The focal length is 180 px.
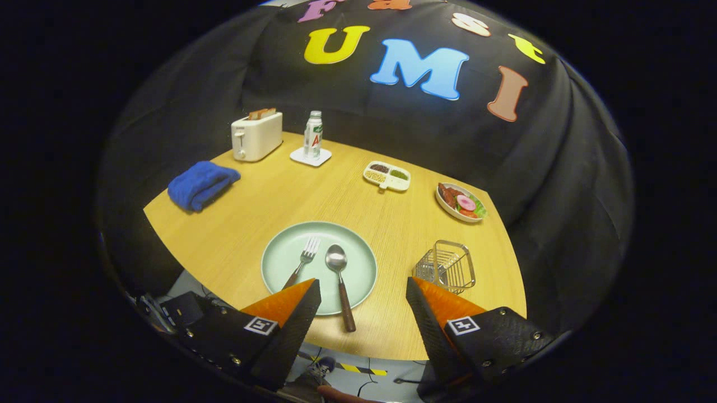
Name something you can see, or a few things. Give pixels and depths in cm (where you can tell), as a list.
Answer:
- blue cloth (203, 184)
- toaster (256, 135): 49.2 cm
- food bowl (461, 202): 55.6 cm
- divided tray (387, 175): 61.1 cm
- counter (251, 224): 34.9 cm
- pale green plate (358, 254): 33.6 cm

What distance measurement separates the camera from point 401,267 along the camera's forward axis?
1.100 ft

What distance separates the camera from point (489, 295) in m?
0.294

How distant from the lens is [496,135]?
56.2 centimetres

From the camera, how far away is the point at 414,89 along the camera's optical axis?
0.561m

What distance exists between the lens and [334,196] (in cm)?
48.4

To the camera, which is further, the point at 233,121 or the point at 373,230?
the point at 233,121

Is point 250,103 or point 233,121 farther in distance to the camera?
point 233,121

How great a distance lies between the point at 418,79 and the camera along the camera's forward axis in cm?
52.3

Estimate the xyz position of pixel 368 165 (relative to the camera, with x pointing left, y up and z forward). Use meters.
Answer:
(-0.020, 0.178, 0.649)

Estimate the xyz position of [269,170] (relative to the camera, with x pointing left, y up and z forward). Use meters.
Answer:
(0.308, 0.145, 0.538)

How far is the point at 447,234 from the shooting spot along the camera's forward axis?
44.0 cm

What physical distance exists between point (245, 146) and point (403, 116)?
621 mm

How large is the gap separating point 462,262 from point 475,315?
35.7 cm

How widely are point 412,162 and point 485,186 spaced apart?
0.385 metres

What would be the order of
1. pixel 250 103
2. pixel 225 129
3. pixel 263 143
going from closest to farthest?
pixel 263 143, pixel 250 103, pixel 225 129

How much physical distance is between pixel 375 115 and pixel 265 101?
65.8 cm

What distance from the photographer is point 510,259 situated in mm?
398
